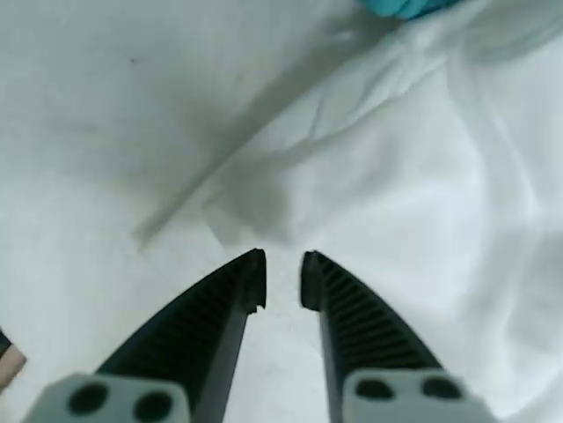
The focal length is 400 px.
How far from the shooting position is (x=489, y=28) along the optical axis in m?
0.109

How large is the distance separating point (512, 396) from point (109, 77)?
0.672 ft

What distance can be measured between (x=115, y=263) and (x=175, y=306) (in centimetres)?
5.4

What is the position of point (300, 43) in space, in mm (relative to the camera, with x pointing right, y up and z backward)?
(3, 46, -109)

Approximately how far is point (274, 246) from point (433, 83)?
0.241 feet

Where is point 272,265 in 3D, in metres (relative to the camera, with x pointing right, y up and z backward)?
(-0.006, -0.020, -0.146)

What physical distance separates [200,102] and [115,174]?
0.038 metres

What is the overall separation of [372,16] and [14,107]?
10.7cm

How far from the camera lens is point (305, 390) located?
0.575ft

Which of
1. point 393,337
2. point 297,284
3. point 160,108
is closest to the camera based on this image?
point 393,337

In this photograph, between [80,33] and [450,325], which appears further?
[450,325]

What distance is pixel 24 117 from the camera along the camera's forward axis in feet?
0.394

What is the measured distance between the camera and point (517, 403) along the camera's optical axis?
18.1 centimetres

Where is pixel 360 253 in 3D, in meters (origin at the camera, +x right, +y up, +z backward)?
(0.026, -0.015, -0.144)

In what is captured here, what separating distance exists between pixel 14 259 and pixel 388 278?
13.8 centimetres

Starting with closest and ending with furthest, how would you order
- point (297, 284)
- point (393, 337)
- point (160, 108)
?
point (393, 337) → point (160, 108) → point (297, 284)

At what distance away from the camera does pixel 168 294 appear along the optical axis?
151mm

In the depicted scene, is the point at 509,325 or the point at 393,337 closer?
the point at 393,337

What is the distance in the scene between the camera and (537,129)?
121 mm

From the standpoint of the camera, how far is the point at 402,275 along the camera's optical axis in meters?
0.149

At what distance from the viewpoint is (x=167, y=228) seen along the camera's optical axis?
138 mm

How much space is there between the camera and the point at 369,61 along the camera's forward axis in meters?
0.112

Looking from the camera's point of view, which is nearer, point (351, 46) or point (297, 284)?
point (351, 46)
